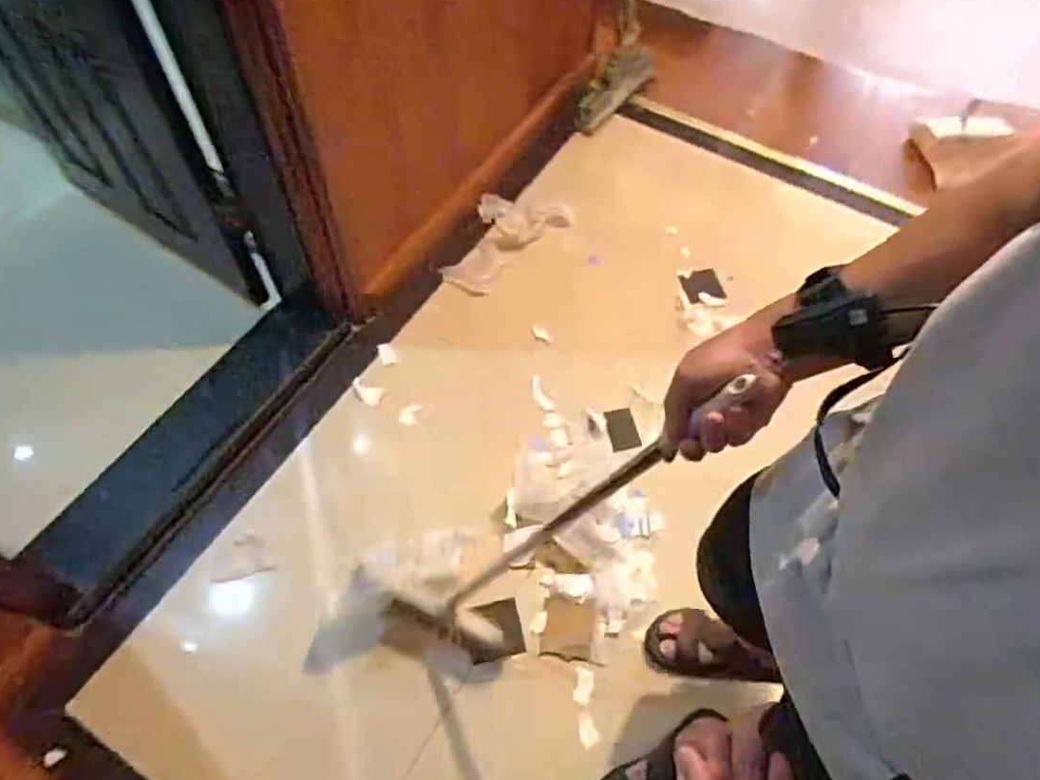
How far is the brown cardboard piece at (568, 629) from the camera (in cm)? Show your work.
Endpoints: (568, 595), (568, 662)
True size ≈ 12.2 cm
Size in the image = 662 - 595 = 67 px
Focal length ≈ 680 px
Distance = focal length * true size / size in the image = 680 * 12.2 / 67 = 123.8 cm
